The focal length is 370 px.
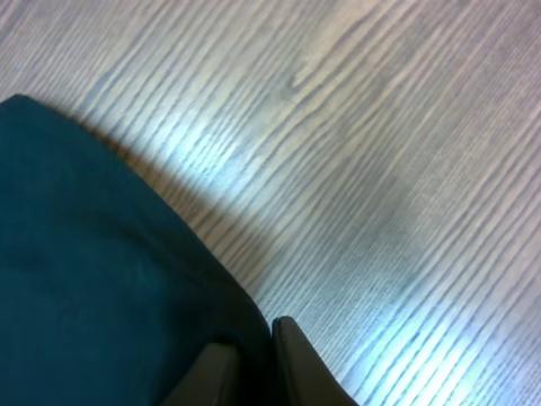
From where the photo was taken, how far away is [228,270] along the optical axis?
0.280 m

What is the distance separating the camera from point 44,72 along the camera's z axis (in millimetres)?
276

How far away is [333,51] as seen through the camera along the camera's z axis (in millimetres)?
277

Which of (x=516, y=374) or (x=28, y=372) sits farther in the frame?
(x=516, y=374)

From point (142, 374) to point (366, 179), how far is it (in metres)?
0.218

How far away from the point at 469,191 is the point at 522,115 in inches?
2.73

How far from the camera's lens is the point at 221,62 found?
27.7 cm

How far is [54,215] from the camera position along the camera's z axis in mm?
261

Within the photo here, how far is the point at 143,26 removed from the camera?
0.275 metres

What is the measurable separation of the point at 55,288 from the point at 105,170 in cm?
9.2

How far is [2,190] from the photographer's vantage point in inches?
10.23

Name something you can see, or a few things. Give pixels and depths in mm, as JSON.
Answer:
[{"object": "dark hem", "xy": [59, 248], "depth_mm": 259}]

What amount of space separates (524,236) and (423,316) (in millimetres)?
98

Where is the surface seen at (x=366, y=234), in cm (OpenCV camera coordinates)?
(7.3, 2.4, 28.1)

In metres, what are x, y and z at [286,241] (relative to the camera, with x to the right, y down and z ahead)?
(0.012, 0.030, 0.280)

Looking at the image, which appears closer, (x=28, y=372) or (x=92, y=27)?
(x=28, y=372)

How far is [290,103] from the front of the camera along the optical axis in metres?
0.278
